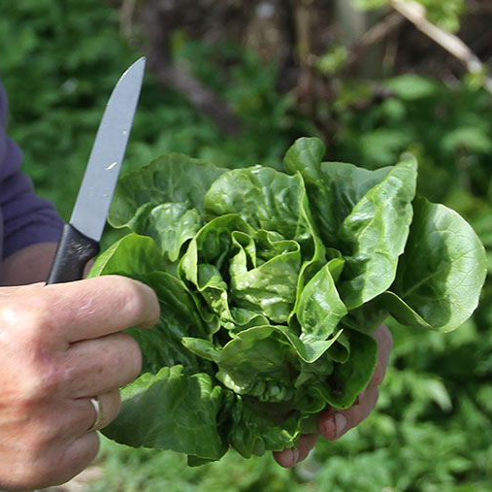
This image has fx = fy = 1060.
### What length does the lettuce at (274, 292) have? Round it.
24 cm

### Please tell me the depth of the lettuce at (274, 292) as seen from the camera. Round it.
60 cm

